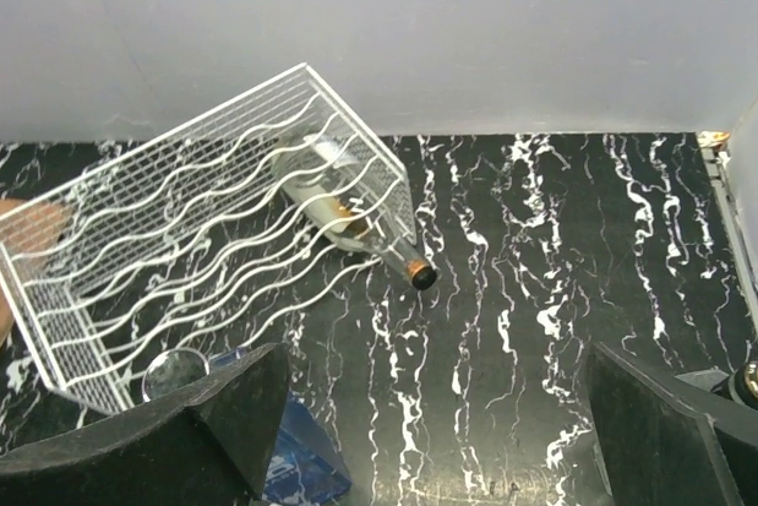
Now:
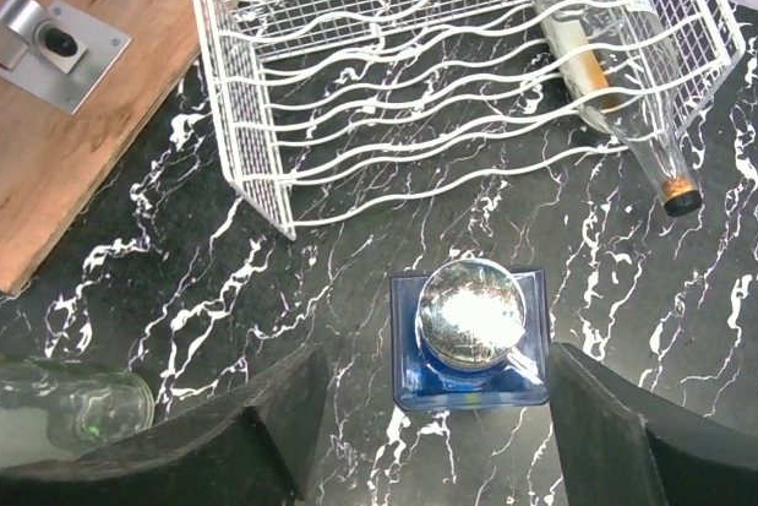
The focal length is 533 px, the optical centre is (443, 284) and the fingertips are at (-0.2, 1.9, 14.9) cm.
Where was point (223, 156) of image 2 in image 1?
[43, 374]
